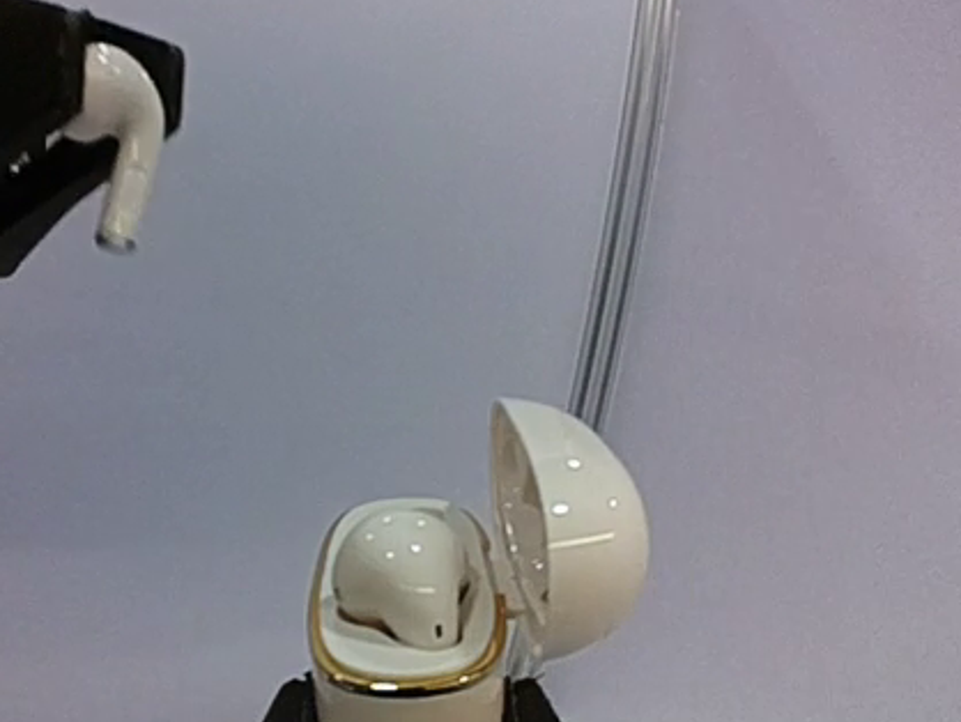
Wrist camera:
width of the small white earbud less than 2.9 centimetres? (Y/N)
Y

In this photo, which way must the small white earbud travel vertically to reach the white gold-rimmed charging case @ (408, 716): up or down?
down

